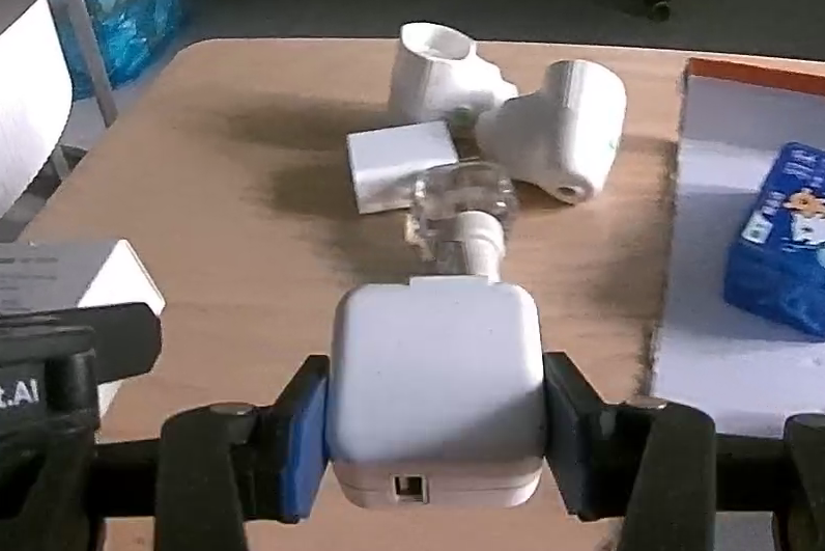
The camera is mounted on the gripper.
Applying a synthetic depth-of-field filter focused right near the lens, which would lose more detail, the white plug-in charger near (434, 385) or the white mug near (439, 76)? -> The white mug.
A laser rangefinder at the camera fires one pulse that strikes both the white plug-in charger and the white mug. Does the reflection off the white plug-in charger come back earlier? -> Yes.
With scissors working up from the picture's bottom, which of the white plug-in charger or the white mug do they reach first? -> The white plug-in charger.
